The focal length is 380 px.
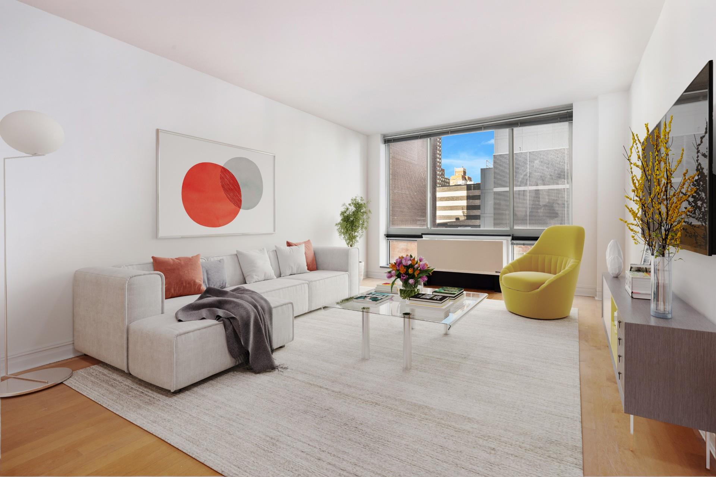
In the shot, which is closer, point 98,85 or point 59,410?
point 59,410

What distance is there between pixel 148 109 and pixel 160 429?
3.00 meters

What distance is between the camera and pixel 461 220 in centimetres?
655

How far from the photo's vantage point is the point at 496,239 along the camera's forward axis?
6.07 m

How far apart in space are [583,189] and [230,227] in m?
4.77

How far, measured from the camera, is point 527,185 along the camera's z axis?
5914mm

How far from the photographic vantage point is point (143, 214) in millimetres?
3682

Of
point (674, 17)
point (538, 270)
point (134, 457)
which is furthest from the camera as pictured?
point (538, 270)

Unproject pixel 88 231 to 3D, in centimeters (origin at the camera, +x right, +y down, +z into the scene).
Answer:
(-232, -6, 325)

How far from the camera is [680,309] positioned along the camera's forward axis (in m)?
2.08

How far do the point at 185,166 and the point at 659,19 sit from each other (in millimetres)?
4554

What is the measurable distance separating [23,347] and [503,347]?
381 centimetres

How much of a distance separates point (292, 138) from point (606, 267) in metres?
4.71

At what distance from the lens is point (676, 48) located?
2.61m

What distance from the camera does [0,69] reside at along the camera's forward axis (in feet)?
8.98

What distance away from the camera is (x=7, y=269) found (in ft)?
9.13

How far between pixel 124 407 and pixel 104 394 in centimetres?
29

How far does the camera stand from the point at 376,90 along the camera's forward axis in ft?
15.8

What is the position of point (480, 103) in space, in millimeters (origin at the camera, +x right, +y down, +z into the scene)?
(1732, -1910, 5328)

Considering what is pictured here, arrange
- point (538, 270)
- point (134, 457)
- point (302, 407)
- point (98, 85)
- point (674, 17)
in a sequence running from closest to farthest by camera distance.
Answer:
point (134, 457) → point (302, 407) → point (674, 17) → point (98, 85) → point (538, 270)

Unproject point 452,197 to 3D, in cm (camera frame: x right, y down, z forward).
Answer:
(166, -72, 664)

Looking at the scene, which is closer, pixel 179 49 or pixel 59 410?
pixel 59 410

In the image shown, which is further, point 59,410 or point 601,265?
point 601,265
